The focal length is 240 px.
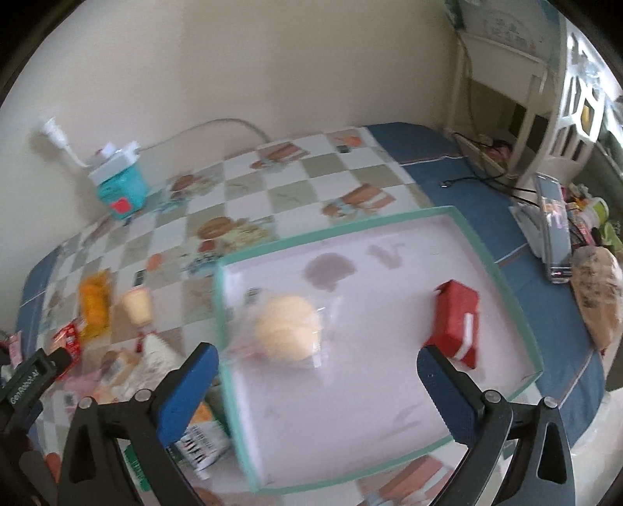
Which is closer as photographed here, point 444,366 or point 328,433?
point 444,366

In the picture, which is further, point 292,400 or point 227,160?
point 227,160

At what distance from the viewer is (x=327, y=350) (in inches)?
8.30

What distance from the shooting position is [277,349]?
0.569 feet

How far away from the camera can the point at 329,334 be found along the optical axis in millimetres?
218

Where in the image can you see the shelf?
(576, 90)

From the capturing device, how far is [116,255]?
0.304 meters

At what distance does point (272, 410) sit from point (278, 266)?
5.89 inches

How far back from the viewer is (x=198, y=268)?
27.3cm

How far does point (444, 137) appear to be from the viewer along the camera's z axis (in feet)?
1.381

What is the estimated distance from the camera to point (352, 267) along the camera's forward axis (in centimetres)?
25.6

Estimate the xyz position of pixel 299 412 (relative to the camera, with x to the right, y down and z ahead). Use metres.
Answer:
(-0.014, 0.119, 0.183)

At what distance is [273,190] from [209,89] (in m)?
0.237

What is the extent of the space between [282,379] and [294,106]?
45.4cm

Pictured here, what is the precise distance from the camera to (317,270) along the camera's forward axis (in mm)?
257

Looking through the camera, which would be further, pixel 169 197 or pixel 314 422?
pixel 169 197

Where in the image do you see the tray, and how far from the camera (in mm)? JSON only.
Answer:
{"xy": [502, 280], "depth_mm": 204}

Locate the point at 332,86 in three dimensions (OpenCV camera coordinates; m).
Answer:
(0.032, -0.366, 0.360)

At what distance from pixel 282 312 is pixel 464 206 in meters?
0.307
